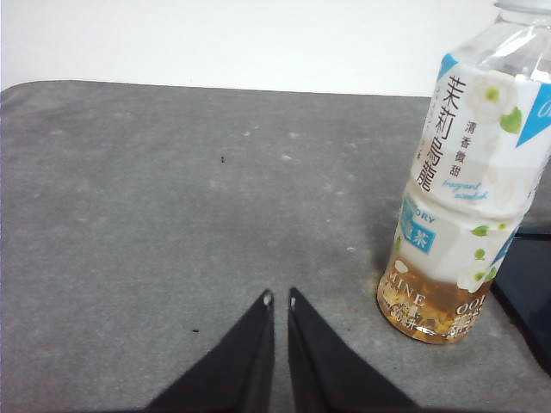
Based on this photo, what's the distance between pixel (283,110) and pixel (61,73)? [meters] Roughly is fine. -> roughly 0.39 m
Estimate the true distance between pixel (500,249) and pixel (425,393). [meters] Roughly is fine. -> roughly 0.09 m
How far from the camera would you say pixel (251,46) is? [meters] Roughly is fine. -> roughly 0.66 m
If I'm looking through this camera, how far away is pixel (500,249)? [meters] Roughly is fine. -> roughly 0.21 m
